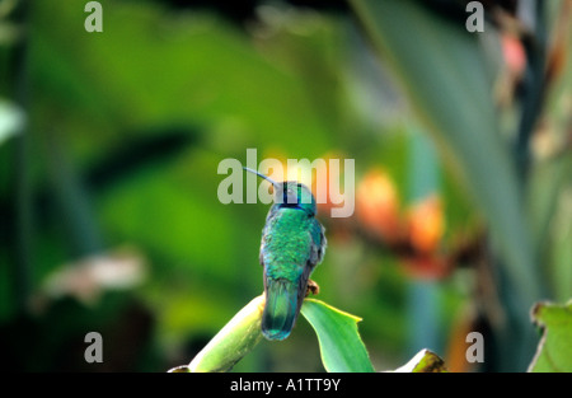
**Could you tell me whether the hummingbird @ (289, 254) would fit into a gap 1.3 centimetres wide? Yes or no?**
No

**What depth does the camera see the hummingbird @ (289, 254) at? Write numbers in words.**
Fifty-nine centimetres

